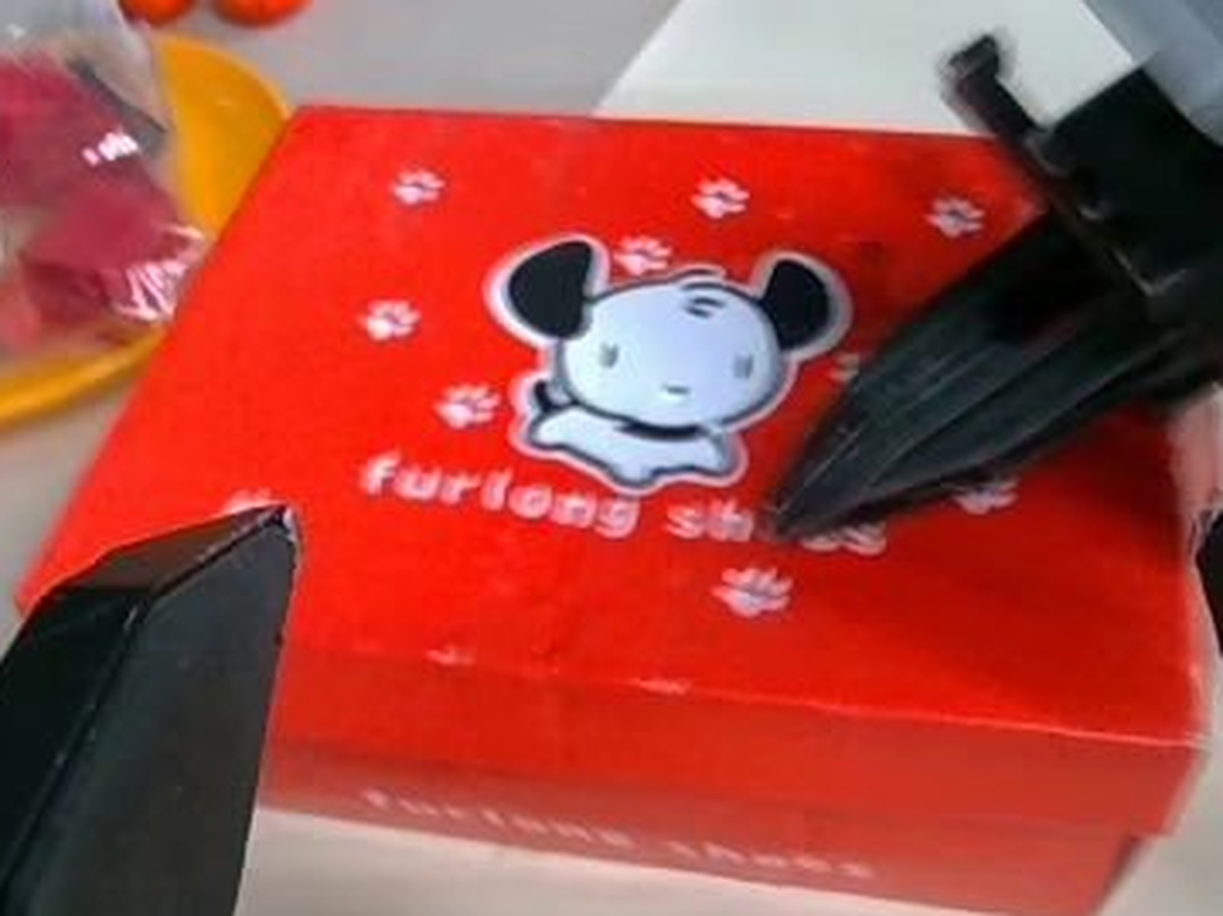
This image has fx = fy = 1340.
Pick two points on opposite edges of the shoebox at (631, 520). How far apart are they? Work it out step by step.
Actual size ~ 16.7 cm
Endpoints: (585, 854), (687, 125)
Size in the image = sqrt((687 - 585)**2 + (854 - 125)**2) = 736 px
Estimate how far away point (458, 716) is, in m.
0.241
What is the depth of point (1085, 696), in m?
0.214
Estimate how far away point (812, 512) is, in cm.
23.2
